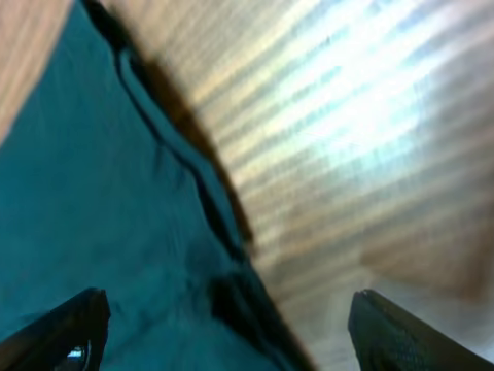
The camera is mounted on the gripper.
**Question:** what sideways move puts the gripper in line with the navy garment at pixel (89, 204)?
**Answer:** 7.2 cm to the left.

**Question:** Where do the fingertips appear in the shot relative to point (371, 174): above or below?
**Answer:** Below.

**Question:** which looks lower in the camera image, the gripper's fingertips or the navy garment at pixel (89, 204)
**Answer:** The gripper's fingertips.

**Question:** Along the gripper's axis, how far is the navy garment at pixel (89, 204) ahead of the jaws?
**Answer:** 7.9 cm.

